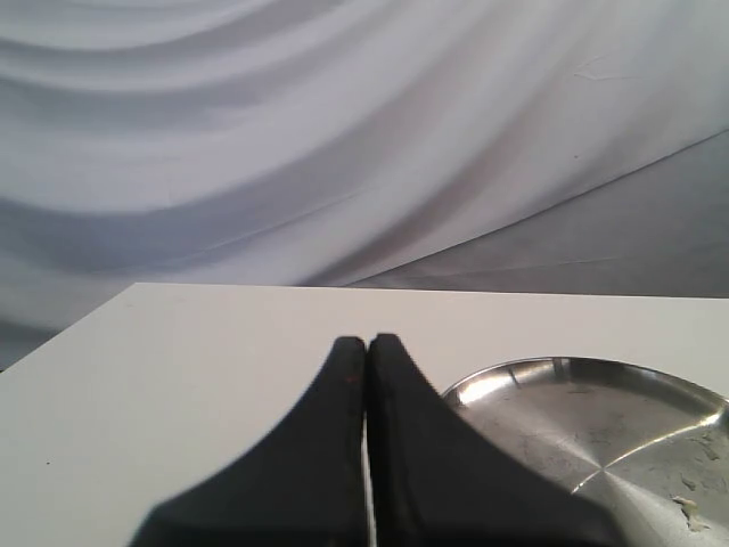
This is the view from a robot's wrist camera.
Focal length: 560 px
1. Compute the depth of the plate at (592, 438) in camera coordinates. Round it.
43 centimetres
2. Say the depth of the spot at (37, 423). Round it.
52 centimetres
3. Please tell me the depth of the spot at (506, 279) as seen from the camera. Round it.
126 centimetres
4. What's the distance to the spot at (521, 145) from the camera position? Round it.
117 centimetres
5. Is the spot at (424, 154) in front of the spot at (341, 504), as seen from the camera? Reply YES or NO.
NO
